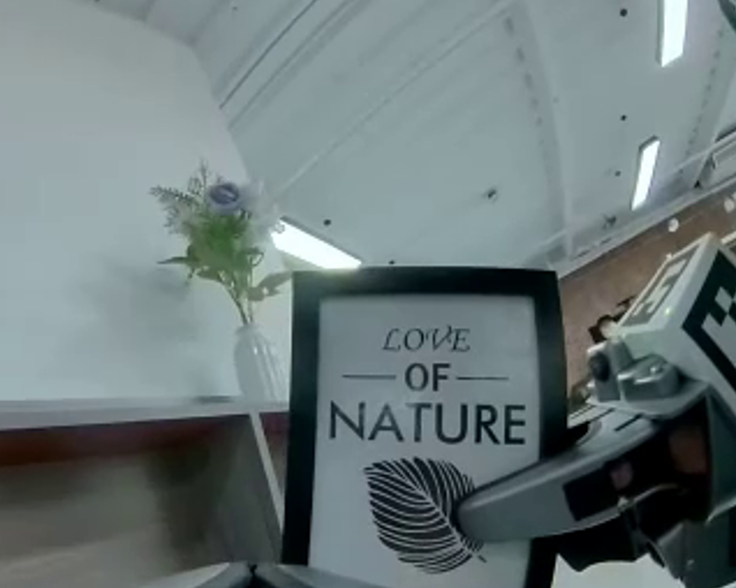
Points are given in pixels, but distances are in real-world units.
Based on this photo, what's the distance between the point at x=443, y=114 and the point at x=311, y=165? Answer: 3.4 ft.
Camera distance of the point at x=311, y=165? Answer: 8.7 ft.
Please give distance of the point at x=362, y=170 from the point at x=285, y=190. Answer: 2.1 ft.
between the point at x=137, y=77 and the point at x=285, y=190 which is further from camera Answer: The point at x=285, y=190.
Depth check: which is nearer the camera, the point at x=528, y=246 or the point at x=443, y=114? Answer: The point at x=443, y=114.
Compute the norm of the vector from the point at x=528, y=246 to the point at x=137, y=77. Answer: 17.8 ft.
